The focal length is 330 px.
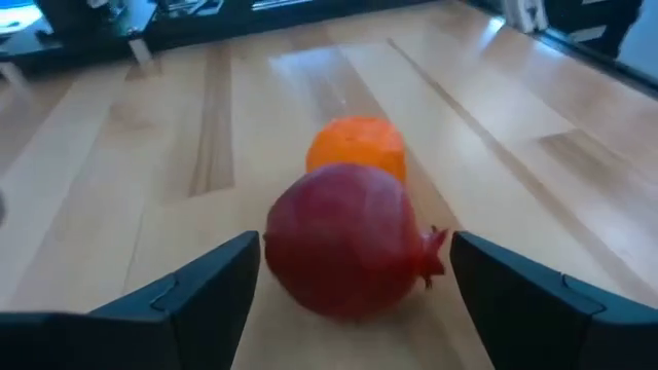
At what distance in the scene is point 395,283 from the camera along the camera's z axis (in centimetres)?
9.2

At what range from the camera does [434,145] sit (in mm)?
173

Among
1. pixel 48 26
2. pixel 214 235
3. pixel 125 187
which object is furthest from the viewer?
pixel 48 26

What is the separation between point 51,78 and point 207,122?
0.621 ft

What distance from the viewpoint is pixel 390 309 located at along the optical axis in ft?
0.36

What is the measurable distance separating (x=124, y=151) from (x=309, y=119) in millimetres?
110

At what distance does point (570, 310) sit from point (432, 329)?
5.1 cm

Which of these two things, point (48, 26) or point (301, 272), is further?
point (48, 26)

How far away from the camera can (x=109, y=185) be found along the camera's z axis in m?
0.17

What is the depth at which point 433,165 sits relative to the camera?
161 millimetres

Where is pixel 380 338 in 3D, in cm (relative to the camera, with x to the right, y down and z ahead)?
(1.6, 4.8, 10.5)

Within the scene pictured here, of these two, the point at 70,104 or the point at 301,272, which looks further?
the point at 70,104

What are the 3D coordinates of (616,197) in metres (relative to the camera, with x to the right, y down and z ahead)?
(0.118, 0.004, 0.137)

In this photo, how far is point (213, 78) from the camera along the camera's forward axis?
25.8 cm

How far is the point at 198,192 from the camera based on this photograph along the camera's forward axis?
16.2cm

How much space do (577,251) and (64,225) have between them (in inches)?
8.55

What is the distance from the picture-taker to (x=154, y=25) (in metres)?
0.30
